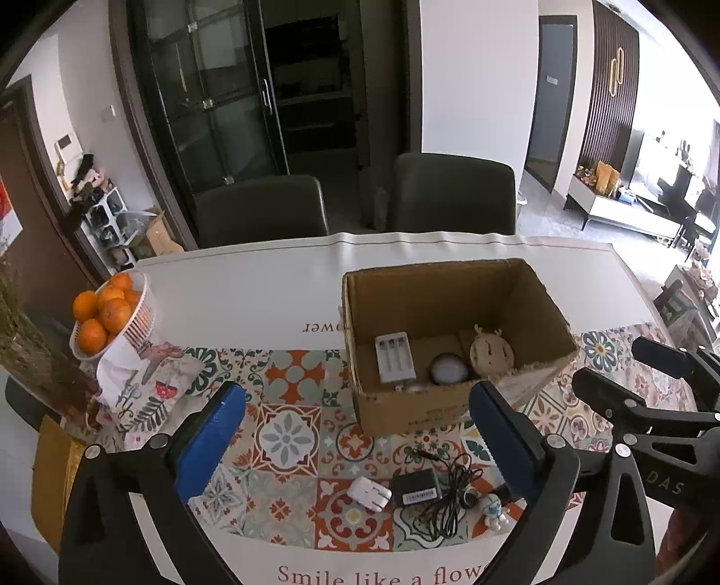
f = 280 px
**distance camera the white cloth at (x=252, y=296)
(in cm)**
51 centimeters.

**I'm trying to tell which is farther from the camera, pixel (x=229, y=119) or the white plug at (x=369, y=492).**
Probably pixel (x=229, y=119).

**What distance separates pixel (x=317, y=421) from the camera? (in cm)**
35 centimeters, roughly.

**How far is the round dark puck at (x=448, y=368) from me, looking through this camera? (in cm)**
The round dark puck at (x=448, y=368) sits about 35 centimeters away.

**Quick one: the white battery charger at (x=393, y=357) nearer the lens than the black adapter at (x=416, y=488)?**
Nope

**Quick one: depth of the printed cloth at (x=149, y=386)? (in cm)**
I'd say 32 centimeters.

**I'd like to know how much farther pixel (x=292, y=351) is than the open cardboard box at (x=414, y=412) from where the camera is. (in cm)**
Pixel (x=292, y=351) is 17 centimeters farther back.

